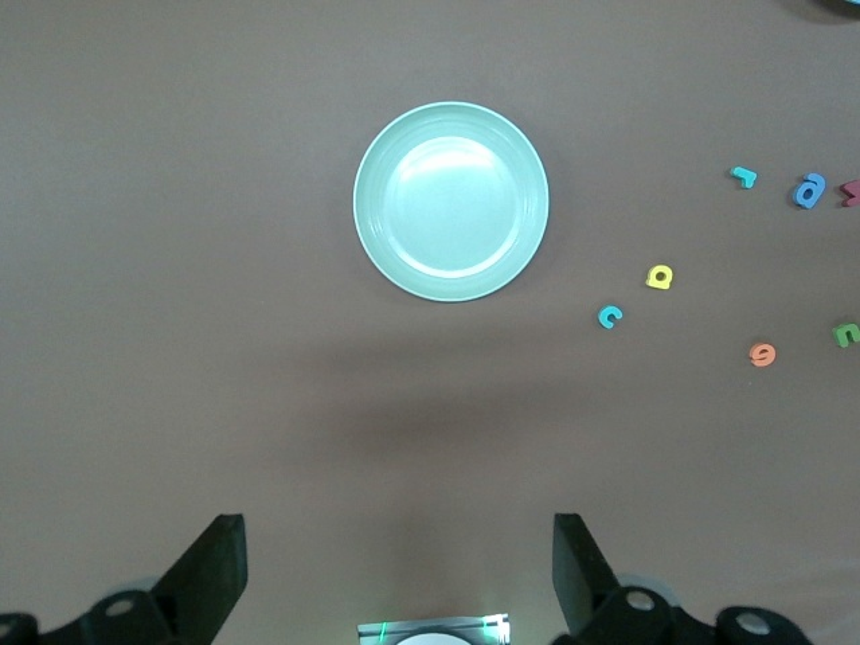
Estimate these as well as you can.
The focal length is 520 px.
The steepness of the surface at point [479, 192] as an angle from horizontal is 1°.
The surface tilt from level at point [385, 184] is 21°.
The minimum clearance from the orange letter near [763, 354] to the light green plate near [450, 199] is 10.9 inches.
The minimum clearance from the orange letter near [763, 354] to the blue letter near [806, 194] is 5.8 inches.
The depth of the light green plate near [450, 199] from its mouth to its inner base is 0.7 inches.
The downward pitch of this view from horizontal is 78°.
